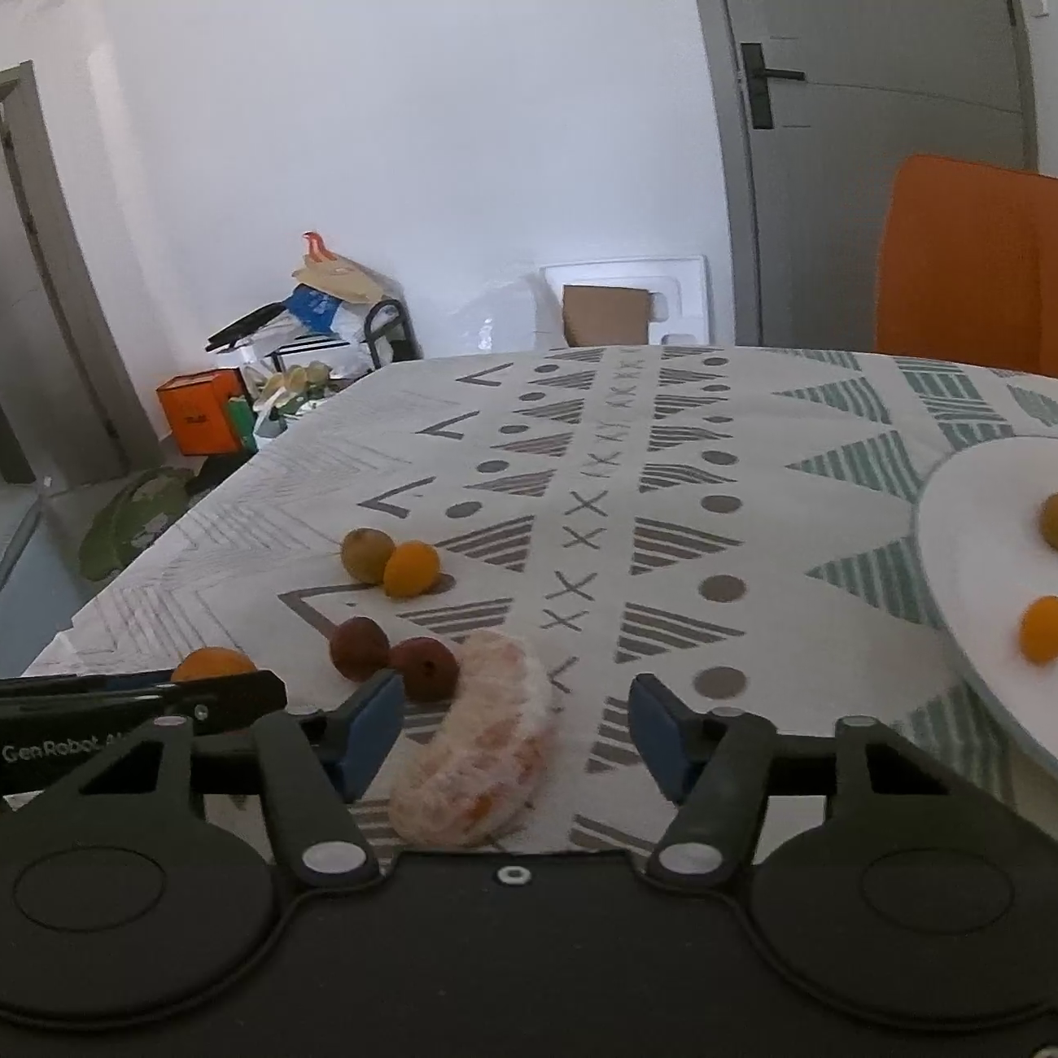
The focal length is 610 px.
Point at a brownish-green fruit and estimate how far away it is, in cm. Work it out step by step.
Position in the image: (366, 554)
Endpoints: (354, 579), (375, 528)
Apparent size = sqrt((375 - 354)^2 + (579 - 528)^2) = 55 px
Actual size ≈ 2.6 cm
Depth = focal length * actual size / apparent size = 610 * 2.6 / 55 = 28.8 cm
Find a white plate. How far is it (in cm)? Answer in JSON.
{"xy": [985, 487], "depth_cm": 21.2}
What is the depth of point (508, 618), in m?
0.251
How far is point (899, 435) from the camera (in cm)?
29.6
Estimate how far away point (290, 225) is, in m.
1.779
